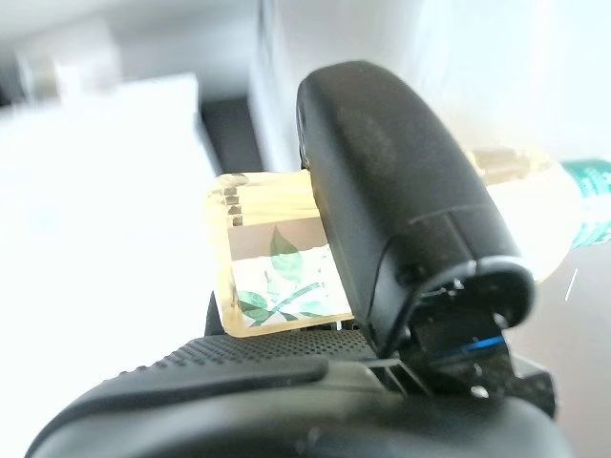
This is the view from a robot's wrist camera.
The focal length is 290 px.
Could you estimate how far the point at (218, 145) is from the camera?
0.358 meters
